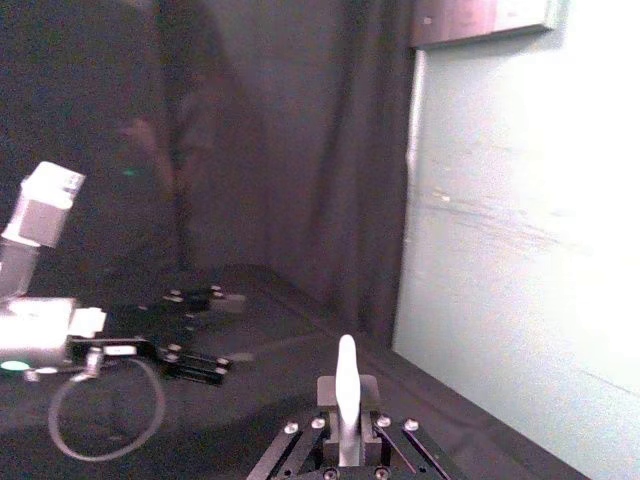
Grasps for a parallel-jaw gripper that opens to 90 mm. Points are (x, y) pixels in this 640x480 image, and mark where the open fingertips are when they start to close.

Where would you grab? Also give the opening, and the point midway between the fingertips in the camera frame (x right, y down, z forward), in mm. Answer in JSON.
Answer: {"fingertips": [[28, 445], [86, 430]], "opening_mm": 40, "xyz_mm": [-214, 161, 319]}

